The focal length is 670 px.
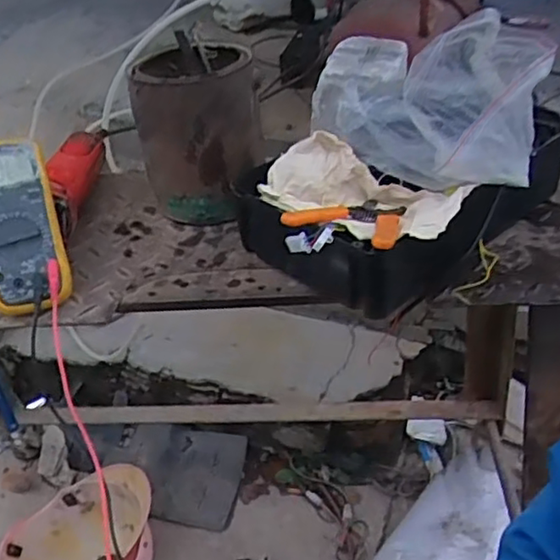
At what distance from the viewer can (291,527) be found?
1285mm

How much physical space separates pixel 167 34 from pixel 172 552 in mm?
1037

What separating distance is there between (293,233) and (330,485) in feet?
2.888

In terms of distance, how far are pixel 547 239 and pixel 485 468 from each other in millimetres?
732

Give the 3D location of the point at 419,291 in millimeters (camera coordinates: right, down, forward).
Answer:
(139, 12, 660)

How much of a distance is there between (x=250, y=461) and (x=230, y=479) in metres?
0.053

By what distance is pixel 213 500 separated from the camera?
4.380 feet

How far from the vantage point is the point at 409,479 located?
1374mm

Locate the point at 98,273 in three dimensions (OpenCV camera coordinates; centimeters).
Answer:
(-19.9, -0.7, 73.5)

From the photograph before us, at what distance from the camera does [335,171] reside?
0.706 meters

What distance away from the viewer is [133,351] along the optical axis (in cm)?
143.0

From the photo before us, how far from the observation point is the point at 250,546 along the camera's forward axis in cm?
125.5

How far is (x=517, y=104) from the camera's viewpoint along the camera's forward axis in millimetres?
659

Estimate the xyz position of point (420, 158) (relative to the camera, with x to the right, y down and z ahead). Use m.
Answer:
(0.147, -0.128, 0.699)

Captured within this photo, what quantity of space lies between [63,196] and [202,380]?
0.738 metres

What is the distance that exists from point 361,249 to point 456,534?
0.852 metres

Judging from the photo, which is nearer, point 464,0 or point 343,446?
point 343,446

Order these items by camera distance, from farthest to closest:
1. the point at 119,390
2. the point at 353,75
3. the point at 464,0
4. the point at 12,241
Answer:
1. the point at 464,0
2. the point at 119,390
3. the point at 353,75
4. the point at 12,241

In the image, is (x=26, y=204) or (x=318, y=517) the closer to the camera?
(x=26, y=204)

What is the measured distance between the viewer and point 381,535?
1265mm

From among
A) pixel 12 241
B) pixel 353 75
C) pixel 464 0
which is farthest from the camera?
pixel 464 0

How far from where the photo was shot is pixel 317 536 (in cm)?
127.1

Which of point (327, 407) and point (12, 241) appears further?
point (327, 407)
